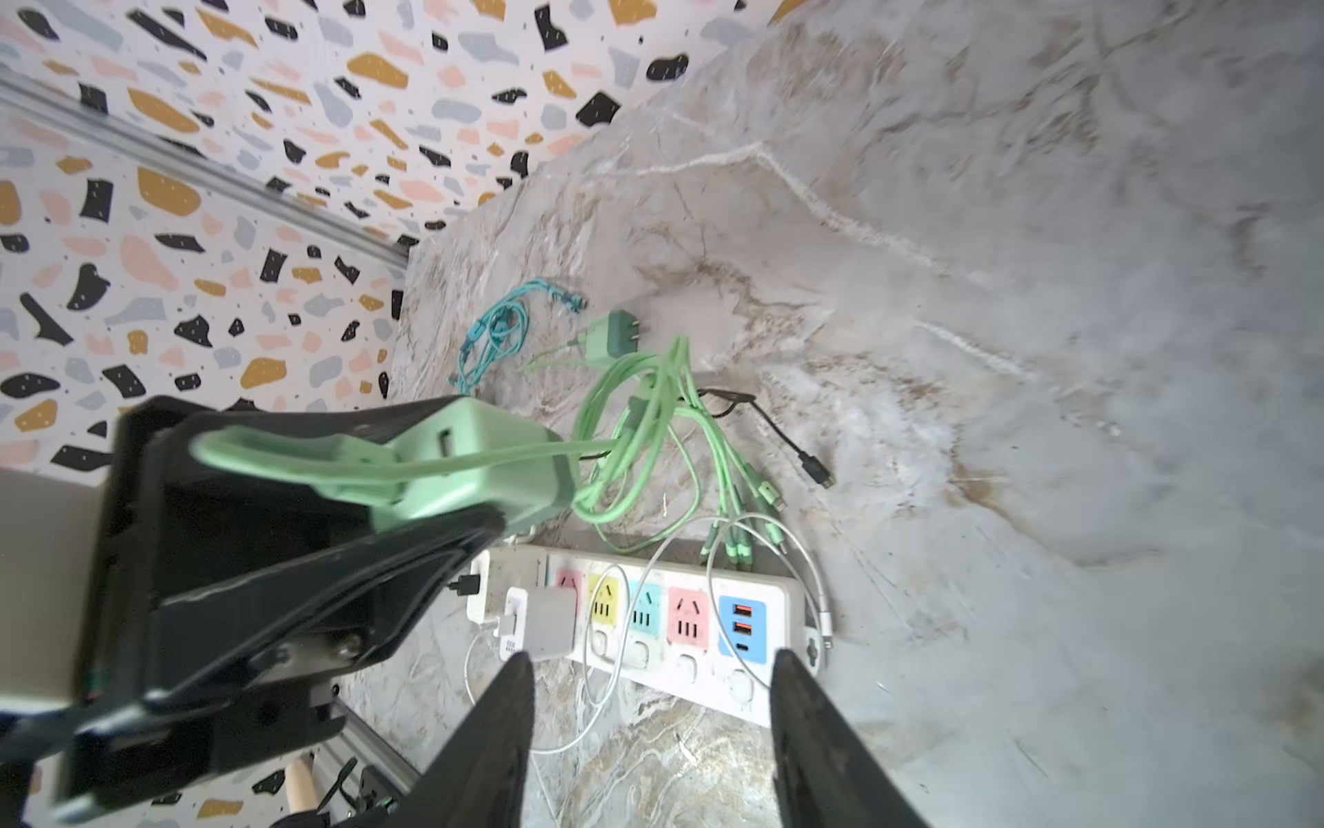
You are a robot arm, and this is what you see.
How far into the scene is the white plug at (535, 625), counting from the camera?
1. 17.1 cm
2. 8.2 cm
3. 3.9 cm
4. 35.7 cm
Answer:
4
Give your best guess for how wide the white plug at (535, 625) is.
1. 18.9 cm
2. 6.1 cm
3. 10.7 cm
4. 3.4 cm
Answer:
2
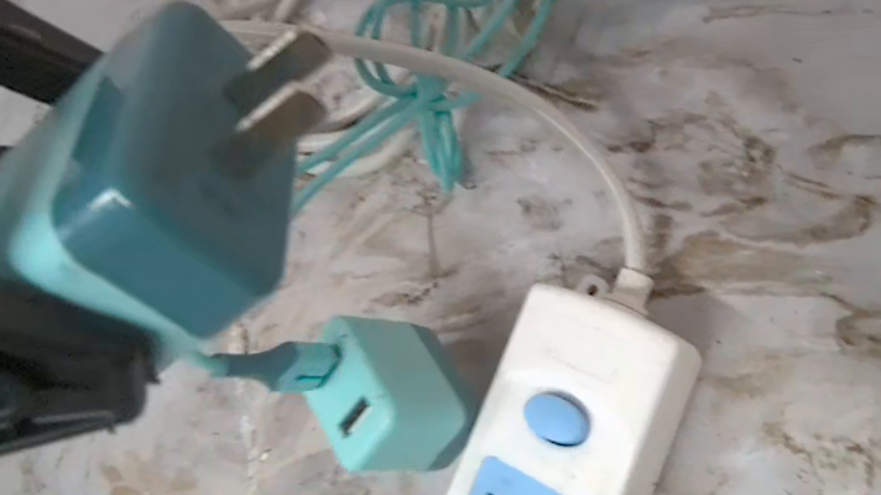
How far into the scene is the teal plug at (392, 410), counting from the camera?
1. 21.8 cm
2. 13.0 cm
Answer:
1
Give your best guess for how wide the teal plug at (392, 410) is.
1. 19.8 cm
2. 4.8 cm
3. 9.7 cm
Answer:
2
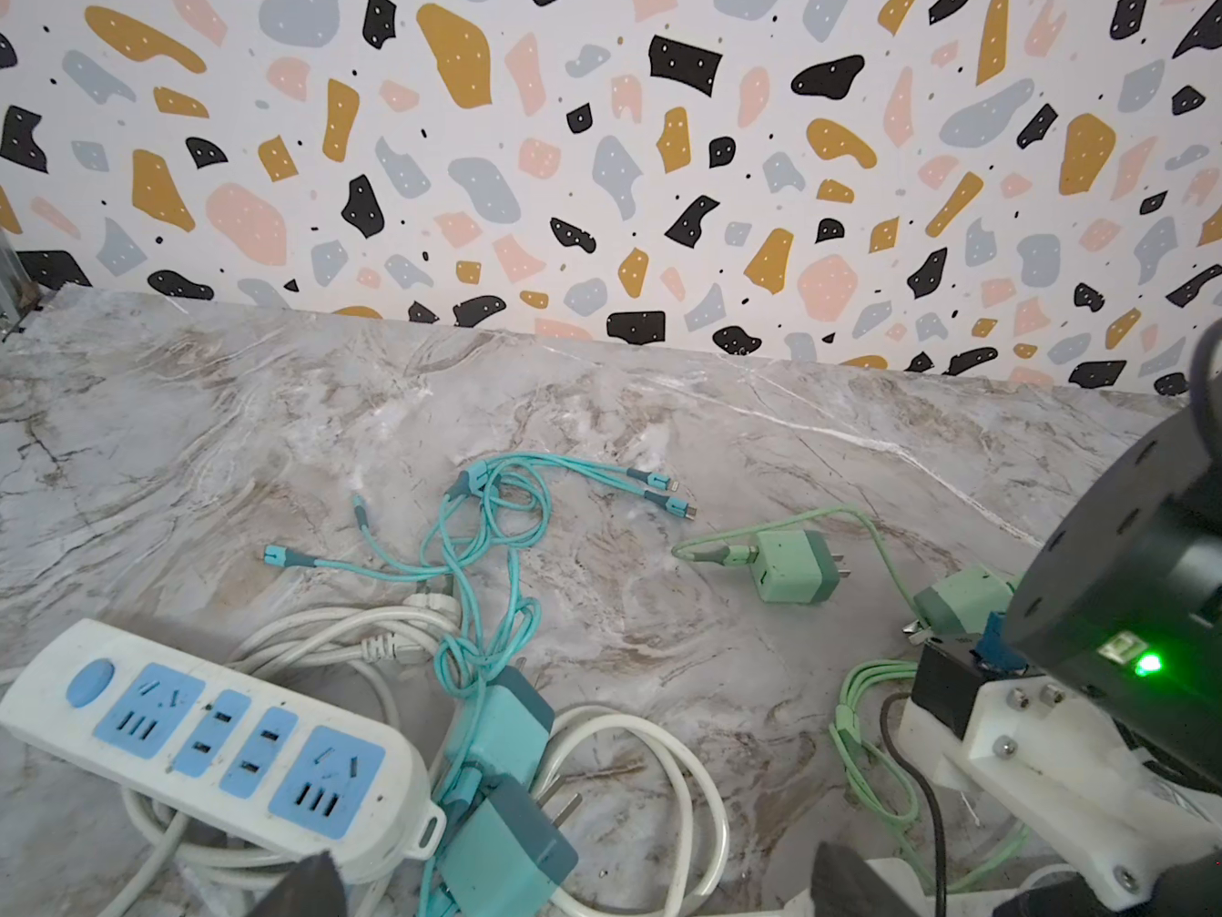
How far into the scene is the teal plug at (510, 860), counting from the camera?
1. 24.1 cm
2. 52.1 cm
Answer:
1
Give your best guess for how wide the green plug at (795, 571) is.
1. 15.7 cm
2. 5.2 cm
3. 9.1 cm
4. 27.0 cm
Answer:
2
